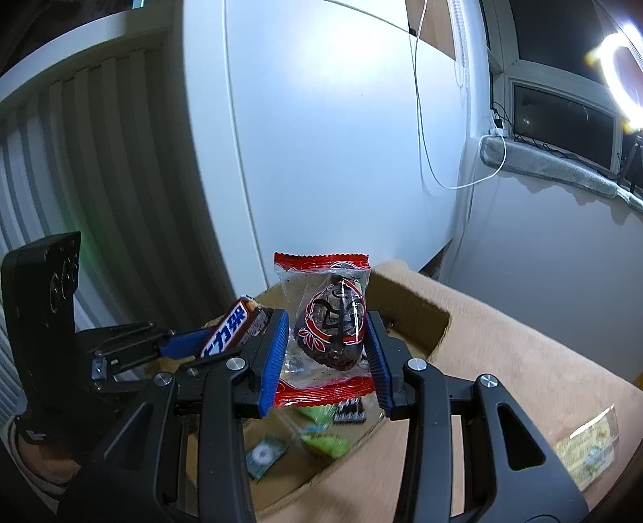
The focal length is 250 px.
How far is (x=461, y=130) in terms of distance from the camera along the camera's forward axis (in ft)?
1.632

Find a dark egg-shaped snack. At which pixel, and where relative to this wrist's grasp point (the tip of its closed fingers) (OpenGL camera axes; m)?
[328, 328], offset (0.001, 0.005, 0.026)

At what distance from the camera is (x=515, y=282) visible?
0.562 metres

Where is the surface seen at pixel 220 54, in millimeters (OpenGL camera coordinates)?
(-81, 158, -134)

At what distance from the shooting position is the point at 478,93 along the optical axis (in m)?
0.507

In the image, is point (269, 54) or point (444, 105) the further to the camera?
point (444, 105)

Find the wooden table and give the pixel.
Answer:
(523, 362)

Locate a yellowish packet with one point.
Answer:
[587, 447]

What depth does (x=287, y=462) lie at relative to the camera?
14.9cm

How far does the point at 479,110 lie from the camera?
1.772ft

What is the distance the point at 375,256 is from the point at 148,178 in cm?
35.8

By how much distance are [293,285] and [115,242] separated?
27.4 cm

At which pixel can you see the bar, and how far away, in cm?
(231, 328), 14.9 cm

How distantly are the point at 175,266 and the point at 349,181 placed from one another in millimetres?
263

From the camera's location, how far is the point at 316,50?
191mm

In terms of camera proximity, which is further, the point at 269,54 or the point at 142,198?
the point at 142,198

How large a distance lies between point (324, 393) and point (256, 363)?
0.118 ft

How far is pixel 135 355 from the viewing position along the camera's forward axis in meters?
0.122

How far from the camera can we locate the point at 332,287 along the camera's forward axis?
0.117 metres

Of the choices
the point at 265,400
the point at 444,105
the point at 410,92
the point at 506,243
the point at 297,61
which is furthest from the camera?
the point at 506,243

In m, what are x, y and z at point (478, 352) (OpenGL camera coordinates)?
(0.178, -0.111, -0.225)
